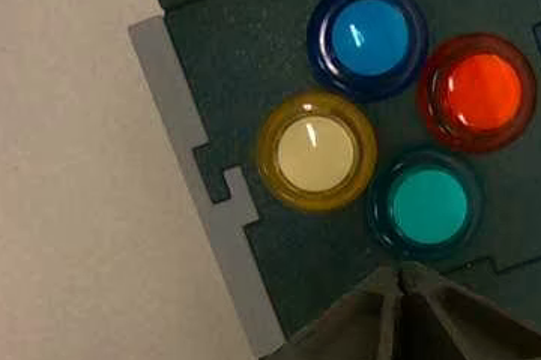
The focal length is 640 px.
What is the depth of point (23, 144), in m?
0.260
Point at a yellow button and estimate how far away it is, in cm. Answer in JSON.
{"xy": [316, 152], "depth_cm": 16.9}
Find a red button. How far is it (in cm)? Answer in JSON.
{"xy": [480, 92], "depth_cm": 16.8}
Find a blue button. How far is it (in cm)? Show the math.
Pixel: (370, 38)
Opposite edges: (308, 41), (427, 41)
Size in the image = 427 − 308 = 119 px
True size ≈ 3.2 cm
Depth = focal length × true size / size in the image = 640 × 3.2 / 119 = 17.2 cm
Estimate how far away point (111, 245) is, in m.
0.264
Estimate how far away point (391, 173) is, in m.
0.174
